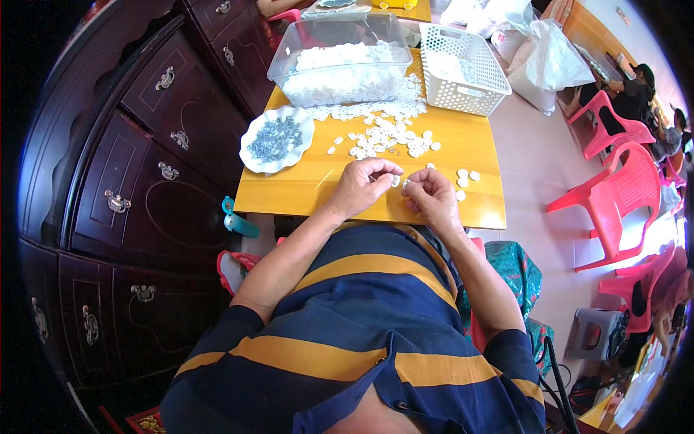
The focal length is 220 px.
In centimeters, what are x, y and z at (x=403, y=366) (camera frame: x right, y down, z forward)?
(4.0, 14.6, 18.2)

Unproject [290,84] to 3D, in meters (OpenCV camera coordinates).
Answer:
(-0.168, -0.313, 0.434)

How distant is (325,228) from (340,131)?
25.2 cm

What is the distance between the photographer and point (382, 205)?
430 mm

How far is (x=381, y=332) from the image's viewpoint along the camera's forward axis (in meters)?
0.223

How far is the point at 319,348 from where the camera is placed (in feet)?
0.625

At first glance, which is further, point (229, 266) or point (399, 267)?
point (229, 266)

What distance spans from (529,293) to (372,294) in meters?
0.629

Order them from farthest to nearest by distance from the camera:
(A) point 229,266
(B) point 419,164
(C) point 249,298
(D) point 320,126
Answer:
(A) point 229,266
(D) point 320,126
(B) point 419,164
(C) point 249,298

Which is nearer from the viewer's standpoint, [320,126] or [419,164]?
[419,164]

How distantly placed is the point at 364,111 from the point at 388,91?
0.074 metres

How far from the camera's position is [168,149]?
45.0cm

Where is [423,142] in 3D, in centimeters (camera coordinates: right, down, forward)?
(13.2, -16.5, 45.5)

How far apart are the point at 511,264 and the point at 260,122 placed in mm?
845

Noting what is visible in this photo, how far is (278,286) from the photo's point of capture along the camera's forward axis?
0.335 metres

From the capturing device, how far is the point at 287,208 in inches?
17.09

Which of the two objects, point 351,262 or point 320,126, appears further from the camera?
point 320,126

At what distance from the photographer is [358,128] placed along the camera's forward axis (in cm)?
47.4

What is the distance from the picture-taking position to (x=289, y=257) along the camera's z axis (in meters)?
0.339

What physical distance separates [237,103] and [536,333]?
1.382 m

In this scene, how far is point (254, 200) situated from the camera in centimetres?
44.2

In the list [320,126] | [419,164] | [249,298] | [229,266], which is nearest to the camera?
[249,298]

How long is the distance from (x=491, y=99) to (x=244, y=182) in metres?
0.607
